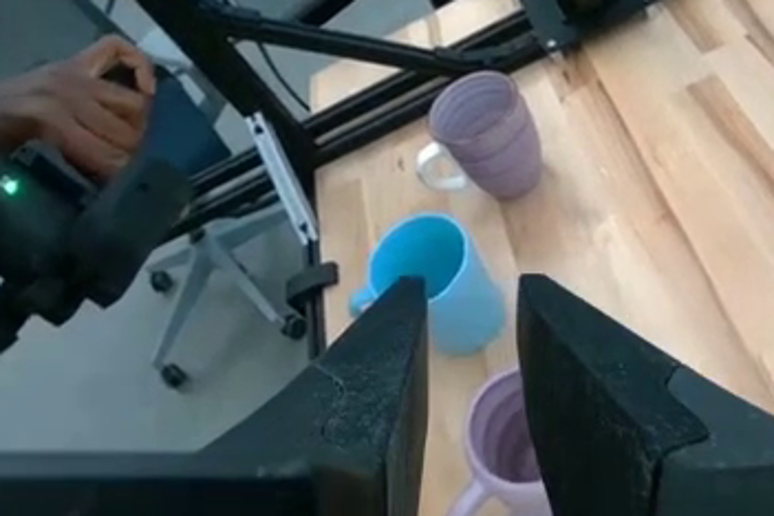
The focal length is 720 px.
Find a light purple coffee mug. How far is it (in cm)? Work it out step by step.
Position in the image: (484, 129)
Edge pixels: (428, 125), (539, 141)
Apparent span = sqrt((539 - 428)^2 + (141 - 125)^2) = 112 px
Actual span: about 10.1 cm
Depth = focal length * actual span / apparent span = 720 * 10.1 / 112 = 64.9 cm
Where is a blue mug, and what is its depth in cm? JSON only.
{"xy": [424, 250], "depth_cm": 59.4}
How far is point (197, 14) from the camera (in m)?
0.705
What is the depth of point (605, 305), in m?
0.569
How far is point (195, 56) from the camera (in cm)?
73.0
